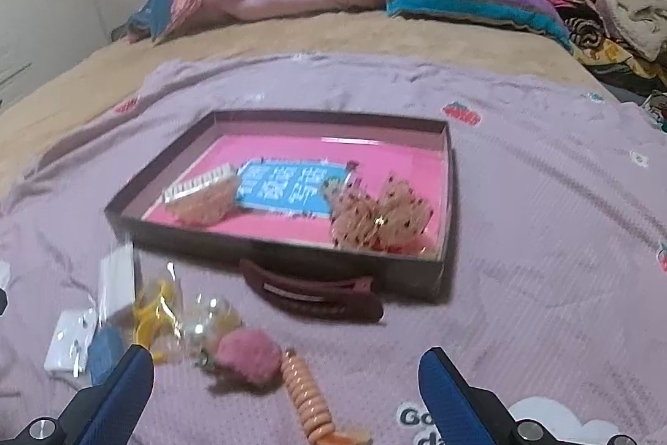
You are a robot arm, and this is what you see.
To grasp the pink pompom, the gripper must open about 4.1 centimeters.
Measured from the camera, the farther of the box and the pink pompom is the box.
